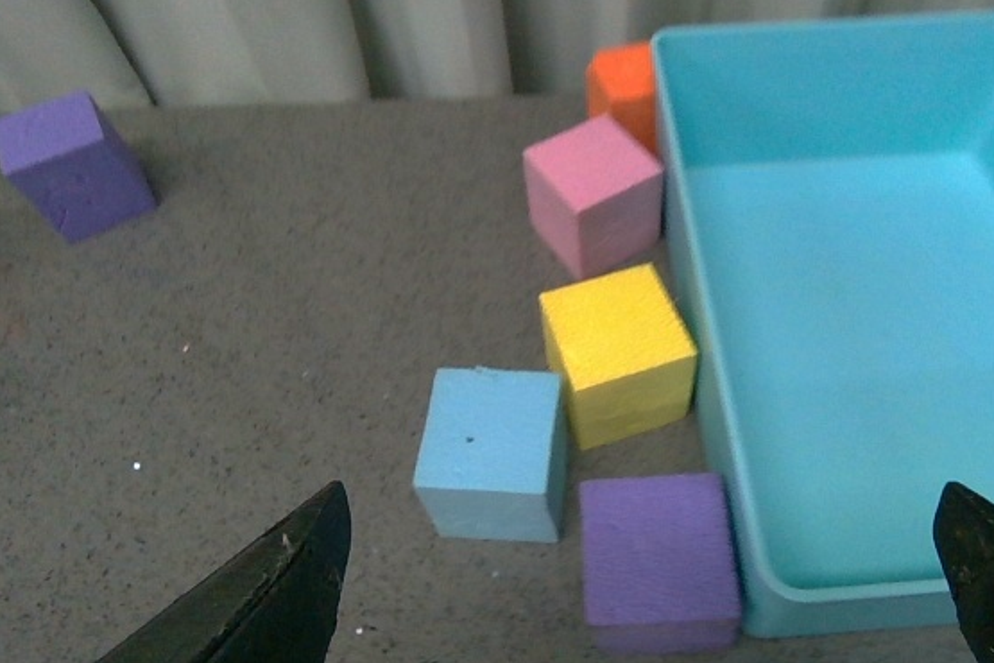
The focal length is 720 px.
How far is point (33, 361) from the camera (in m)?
0.419
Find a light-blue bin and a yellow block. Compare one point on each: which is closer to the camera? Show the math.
Light-blue bin: pixel (905, 194), depth ≈ 46.2 cm
Yellow block: pixel (618, 343), depth ≈ 33.1 cm
Depths: 33.1 < 46.2
Closer to the camera: yellow block
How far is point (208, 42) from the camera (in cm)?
50.8
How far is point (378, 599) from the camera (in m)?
0.331
